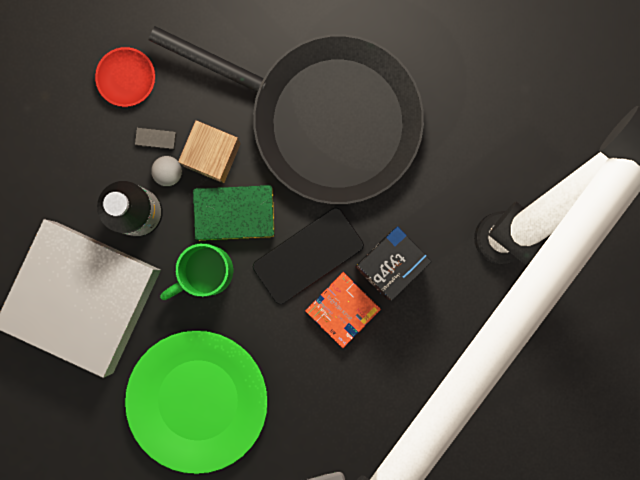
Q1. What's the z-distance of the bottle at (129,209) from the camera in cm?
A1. 137

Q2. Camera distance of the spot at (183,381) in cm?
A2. 151

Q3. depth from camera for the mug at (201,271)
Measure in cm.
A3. 152

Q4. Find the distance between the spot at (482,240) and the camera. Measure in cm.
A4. 149

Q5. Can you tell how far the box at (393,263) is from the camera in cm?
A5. 140

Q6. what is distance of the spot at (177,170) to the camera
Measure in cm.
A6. 149

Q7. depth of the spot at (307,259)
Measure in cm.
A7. 151

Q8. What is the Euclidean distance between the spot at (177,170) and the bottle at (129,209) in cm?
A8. 14

